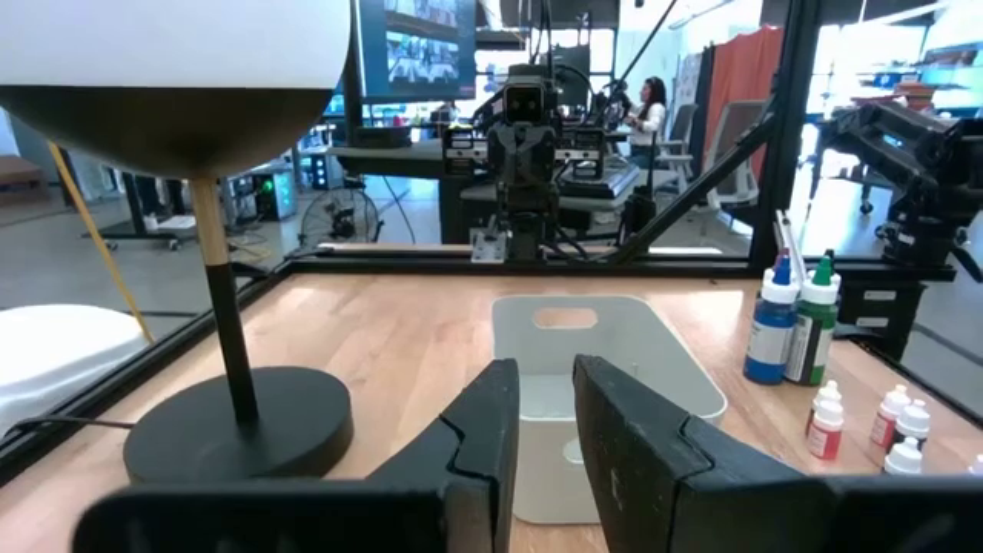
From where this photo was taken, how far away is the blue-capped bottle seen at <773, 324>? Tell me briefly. The estimated depth of the blue-capped bottle seen at <773, 324> from the camera is 431 mm.
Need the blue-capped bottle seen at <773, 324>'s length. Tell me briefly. The length of the blue-capped bottle seen at <773, 324> is about 117 mm.
